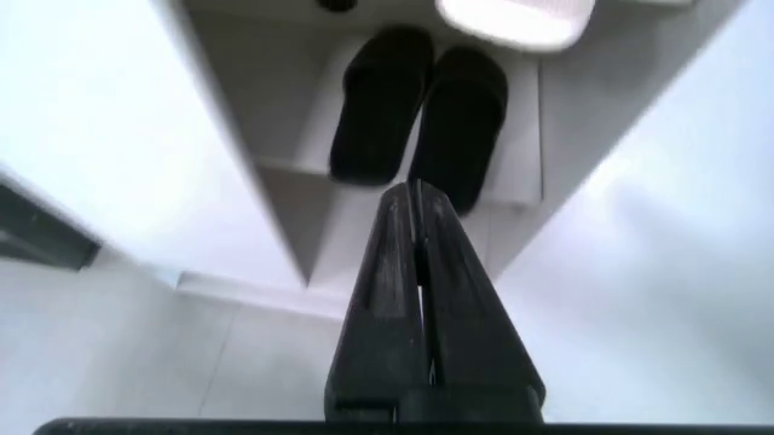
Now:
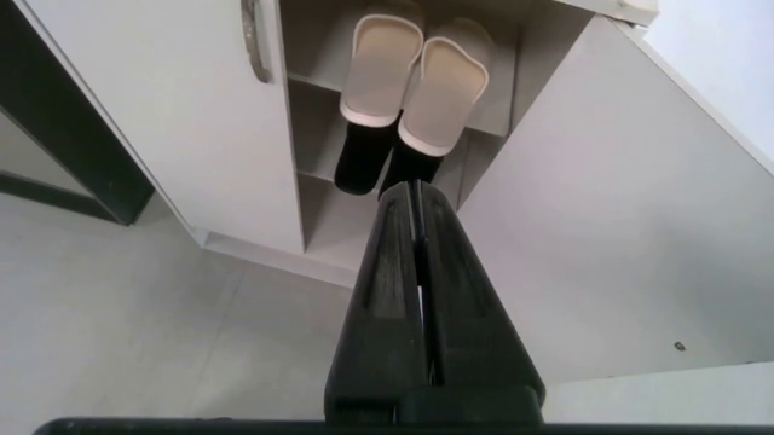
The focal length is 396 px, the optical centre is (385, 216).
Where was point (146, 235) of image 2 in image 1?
[105, 279]
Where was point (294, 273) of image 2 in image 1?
[297, 313]
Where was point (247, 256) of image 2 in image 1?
[234, 296]
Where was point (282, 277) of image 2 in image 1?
[282, 319]
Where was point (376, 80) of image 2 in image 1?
out of view
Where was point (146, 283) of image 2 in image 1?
[105, 344]
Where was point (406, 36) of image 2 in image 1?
out of view
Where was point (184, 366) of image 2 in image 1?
out of view
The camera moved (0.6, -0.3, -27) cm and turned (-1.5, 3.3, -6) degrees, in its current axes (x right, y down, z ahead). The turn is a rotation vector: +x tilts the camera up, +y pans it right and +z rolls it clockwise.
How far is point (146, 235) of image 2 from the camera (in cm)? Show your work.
Same point in image 1: (105, 279)
Lens distortion: small
Corrected for the turn = (105, 279) rotated by (1.5, -3.3, 6) degrees = (65, 239)
Shift in x = 65 - 146 = -81 px
Pixels from centre = 65 - 385 = -320 px
Depth = (focal length * move right - pixels from centre * move ahead) / shift = (396 * 0.6 - (-320) * (-27)) / (-81) = (237.6 - 8640) / (-81) = -8402.4 / (-81) = 103.7 cm
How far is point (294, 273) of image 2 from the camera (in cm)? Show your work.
Same point in image 1: (297, 313)
Lens distortion: small
Corrected for the turn = (297, 313) rotated by (1.5, -3.3, 6) degrees = (264, 292)
Shift in x = 264 - 294 = -30 px
Pixels from centre = 264 - 385 = -121 px
Depth = (focal length * move right - pixels from centre * move ahead) / shift = (396 * 0.6 - (-121) * (-27)) / (-30) = (237.6 - 3267) / (-30) = -3029.4 / (-30) = 101.0 cm
